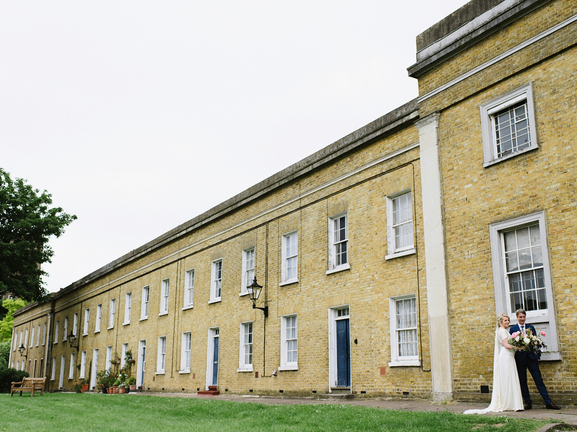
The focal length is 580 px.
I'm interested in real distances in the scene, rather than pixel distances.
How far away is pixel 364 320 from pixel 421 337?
2141mm

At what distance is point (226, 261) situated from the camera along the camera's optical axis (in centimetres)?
2384

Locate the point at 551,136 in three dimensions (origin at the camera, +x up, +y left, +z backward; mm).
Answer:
(1634, -5371, -11758)

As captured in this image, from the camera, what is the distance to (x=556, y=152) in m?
11.6

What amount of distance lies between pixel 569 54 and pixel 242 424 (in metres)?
10.1

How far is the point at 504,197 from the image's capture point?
12406 millimetres

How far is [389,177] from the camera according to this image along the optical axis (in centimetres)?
1596

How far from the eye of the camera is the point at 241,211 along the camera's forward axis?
23.4m

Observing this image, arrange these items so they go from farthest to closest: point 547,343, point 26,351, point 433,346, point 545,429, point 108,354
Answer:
1. point 26,351
2. point 108,354
3. point 433,346
4. point 547,343
5. point 545,429

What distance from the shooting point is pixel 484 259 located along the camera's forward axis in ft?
41.3

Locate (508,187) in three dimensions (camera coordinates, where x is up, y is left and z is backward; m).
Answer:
(0.62, -4.73, -12.39)

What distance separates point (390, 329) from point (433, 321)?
72.1 inches

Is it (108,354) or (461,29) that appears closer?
(461,29)

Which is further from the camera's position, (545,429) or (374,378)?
(374,378)

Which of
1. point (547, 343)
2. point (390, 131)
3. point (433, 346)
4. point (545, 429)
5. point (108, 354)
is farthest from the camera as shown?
point (108, 354)

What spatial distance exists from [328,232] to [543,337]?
8.05 m

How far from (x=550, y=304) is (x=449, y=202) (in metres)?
3.48

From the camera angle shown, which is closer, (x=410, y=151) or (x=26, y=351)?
(x=410, y=151)

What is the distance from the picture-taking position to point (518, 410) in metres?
10.6

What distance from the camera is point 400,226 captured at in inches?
615

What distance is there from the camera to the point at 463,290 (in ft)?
42.5

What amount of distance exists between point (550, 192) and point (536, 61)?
2.91m

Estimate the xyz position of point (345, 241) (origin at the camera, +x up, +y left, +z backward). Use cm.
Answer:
(-77, -173, -1750)
